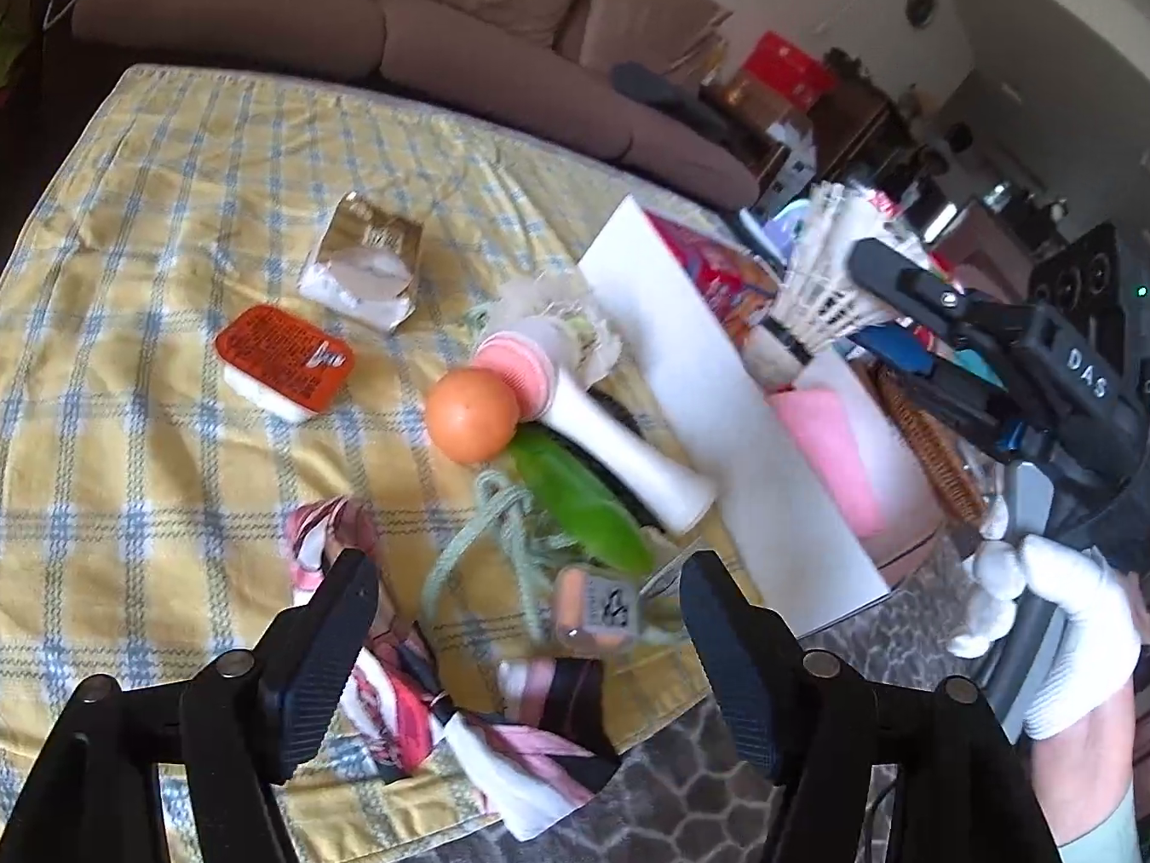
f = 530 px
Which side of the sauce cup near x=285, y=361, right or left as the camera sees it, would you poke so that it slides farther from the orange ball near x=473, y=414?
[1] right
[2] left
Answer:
1
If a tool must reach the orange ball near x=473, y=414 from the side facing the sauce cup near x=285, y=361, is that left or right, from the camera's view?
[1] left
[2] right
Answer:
1
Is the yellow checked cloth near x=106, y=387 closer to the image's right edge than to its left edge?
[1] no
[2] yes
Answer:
1
